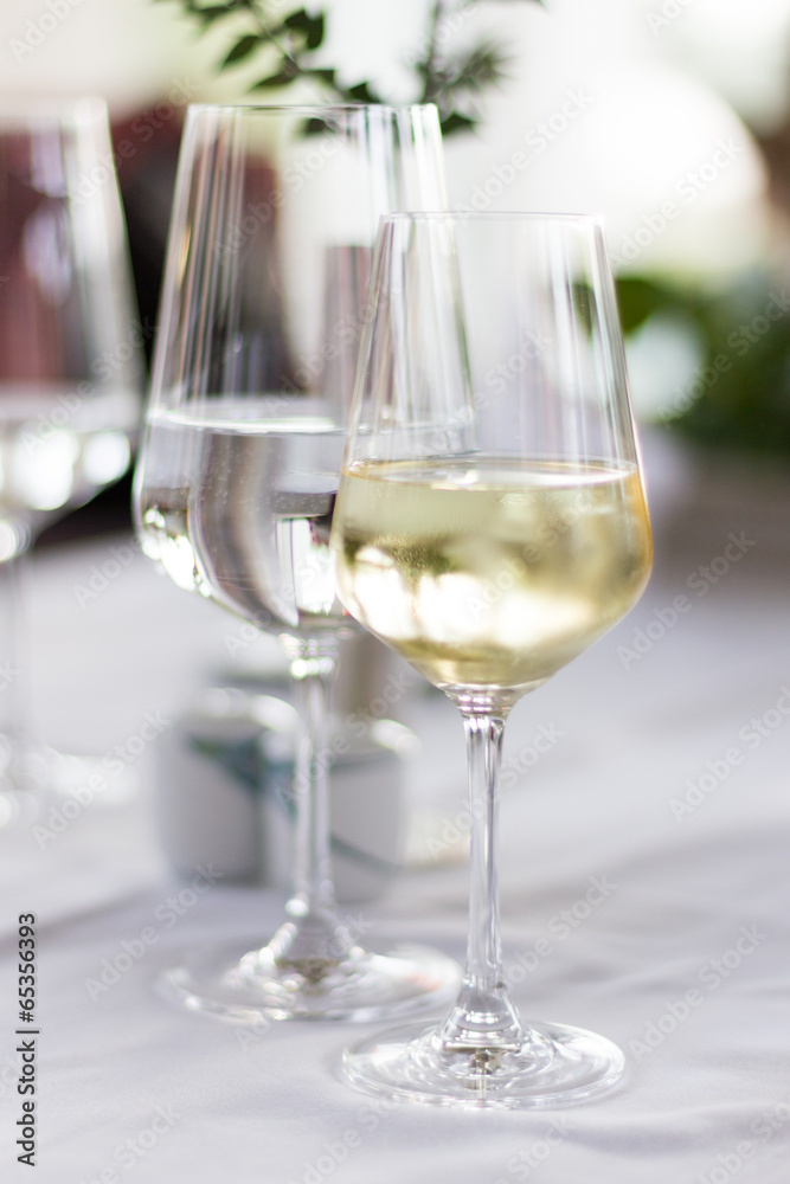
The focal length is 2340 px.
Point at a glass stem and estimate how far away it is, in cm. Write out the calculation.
Location: (485, 950)
Edge pixels: (481, 1067), (485, 715)
Span in the image = √((485 − 481)² + (1067 − 715)²) = 352 px
Physical span ≈ 9.0 cm
Distance from the camera = focal length × physical span / span in the image = 2340 × 9.0 / 352 = 59.8 cm
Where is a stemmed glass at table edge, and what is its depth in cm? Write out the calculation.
Location: (480, 1008)
Edge pixels: (473, 219), (480, 1100)
Span in the image = √((480 − 473)² + (1100 − 219)²) = 881 px
Physical span ≈ 22.0 cm
Distance from the camera = focal length × physical span / span in the image = 2340 × 22.0 / 881 = 58.4 cm
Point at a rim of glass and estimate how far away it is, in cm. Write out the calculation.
Location: (308, 108)
Edge pixels: (187, 108), (434, 108)
Span in the image = 434 − 187 = 247 px
Physical span ≈ 6.7 cm
Distance from the camera = focal length × physical span / span in the image = 2340 × 6.7 / 247 = 63.5 cm
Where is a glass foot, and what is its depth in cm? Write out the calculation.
Location: (310, 984)
Edge pixels: (159, 984), (457, 982)
Span in the image = √((457 − 159)² + (984 − 982)²) = 298 px
Physical span ≈ 8.3 cm
Distance from the camera = focal length × physical span / span in the image = 2340 × 8.3 / 298 = 65.2 cm
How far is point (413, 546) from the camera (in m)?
0.570
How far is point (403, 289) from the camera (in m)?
0.585
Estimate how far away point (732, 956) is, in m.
0.656
